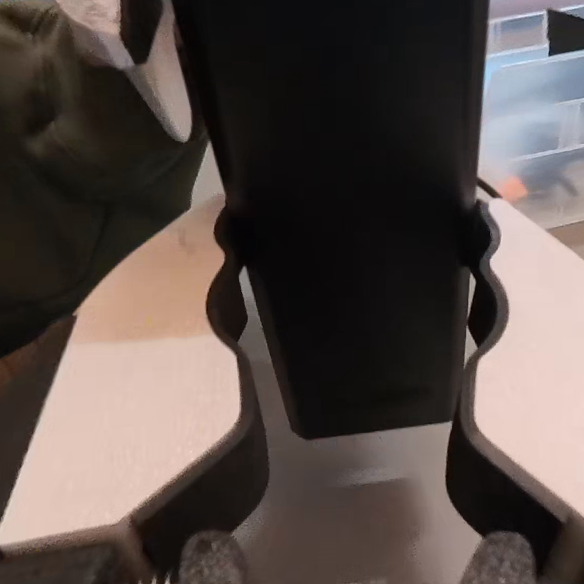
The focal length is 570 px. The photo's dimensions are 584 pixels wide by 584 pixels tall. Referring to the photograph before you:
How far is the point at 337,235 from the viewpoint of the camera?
4.39 inches

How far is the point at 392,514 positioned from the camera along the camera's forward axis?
0.20m

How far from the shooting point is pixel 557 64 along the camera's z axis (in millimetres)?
241

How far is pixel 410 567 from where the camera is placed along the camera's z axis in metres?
0.18

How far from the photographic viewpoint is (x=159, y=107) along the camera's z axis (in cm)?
14.0

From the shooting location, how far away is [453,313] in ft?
0.41

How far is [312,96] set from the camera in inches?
3.60

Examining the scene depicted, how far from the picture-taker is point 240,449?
7.5cm

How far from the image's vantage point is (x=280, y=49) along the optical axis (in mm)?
86
